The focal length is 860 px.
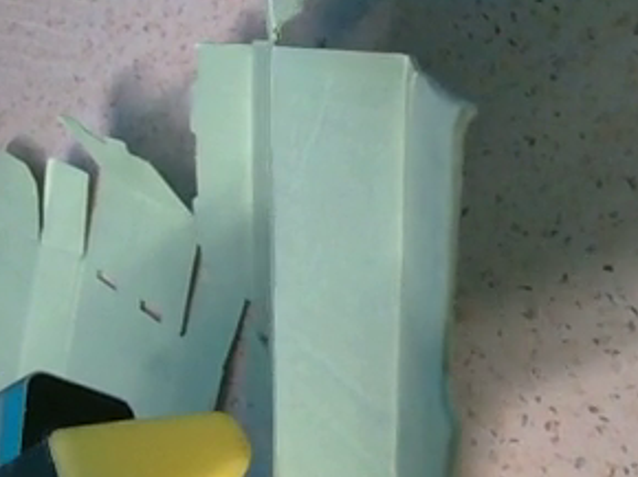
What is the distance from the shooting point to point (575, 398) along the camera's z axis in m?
0.23

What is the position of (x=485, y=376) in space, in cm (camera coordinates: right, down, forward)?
(4.9, 4.1, 25.0)

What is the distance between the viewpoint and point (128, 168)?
42.0 cm

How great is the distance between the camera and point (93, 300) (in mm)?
438

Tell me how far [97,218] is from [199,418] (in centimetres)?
27.1

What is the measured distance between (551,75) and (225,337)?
17.4 centimetres

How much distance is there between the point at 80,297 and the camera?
17.66 inches

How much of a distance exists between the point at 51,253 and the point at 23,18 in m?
0.16

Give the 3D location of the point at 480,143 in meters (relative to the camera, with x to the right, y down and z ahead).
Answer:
(0.049, -0.029, 0.259)

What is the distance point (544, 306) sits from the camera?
0.24m

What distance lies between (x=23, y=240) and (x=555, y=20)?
347mm

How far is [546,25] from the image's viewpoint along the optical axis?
0.800ft

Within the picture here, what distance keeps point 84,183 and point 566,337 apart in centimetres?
28.9

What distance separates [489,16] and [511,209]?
6.0 cm

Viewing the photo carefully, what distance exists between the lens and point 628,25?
22.4 centimetres

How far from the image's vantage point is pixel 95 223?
1.448ft

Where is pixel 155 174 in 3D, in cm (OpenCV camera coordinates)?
(-7.3, -2.9, 40.0)

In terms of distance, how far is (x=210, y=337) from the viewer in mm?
359
